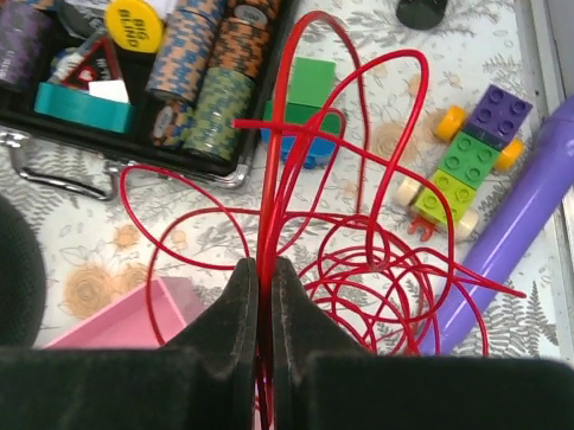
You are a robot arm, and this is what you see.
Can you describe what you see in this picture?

My dark gripper is in front of a tangle of thin red strands, above a speckled surface with a black tray of assorted items, toy bricks, a purple tube and a pink object.

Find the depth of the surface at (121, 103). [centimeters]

36.8 cm

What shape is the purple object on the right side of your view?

It is a long, narrow cylinder.

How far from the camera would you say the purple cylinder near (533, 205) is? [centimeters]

34.3 cm

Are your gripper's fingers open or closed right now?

Closed, or nearly so

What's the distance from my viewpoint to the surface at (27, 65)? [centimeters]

37.7 cm

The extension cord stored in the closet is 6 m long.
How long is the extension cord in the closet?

The extension cord in the closet is 6 m long.

